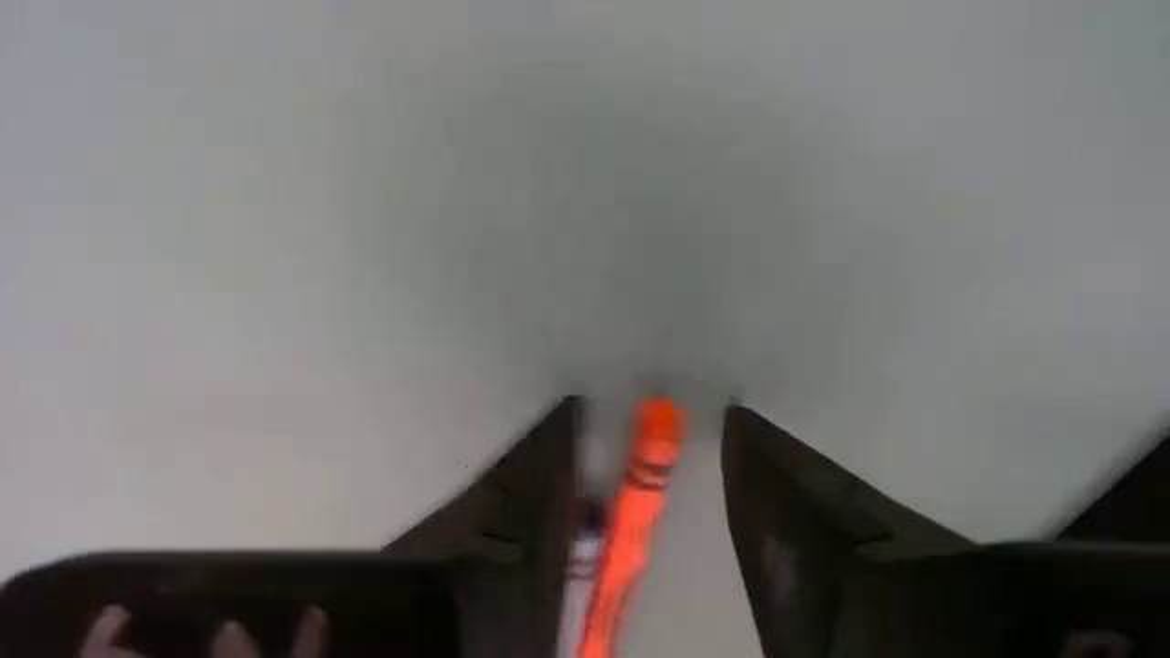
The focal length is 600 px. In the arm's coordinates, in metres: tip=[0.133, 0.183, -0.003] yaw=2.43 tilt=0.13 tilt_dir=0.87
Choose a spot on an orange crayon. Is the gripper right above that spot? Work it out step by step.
Orange crayon: pixel (637, 479)
Spot straight below the gripper: (649, 432)
Offset right in the picture ≈ -0.001 m
Offset up in the picture ≈ -0.009 m
Picture right, in the arm's axes = (cos(yaw), sin(yaw)) = (cos(2.43), sin(2.43)) = (-0.757, 0.653)
Picture up, in the arm's axes = (-sin(yaw), cos(yaw)) = (-0.653, -0.757)
Move = offset right × picture right + offset up × picture up = -0.001 × (-0.757, 0.653) + (-0.009) × (-0.653, -0.757) = (0.007, 0.006) m
Target = tip + move = (0.133, 0.183) + (0.007, 0.006) = (0.140, 0.189) m
Length of the move = √(0.007² + 0.006²) = 0.009 m
Lined up (within 0.02 m)? 0.009 < 0.02, so yes
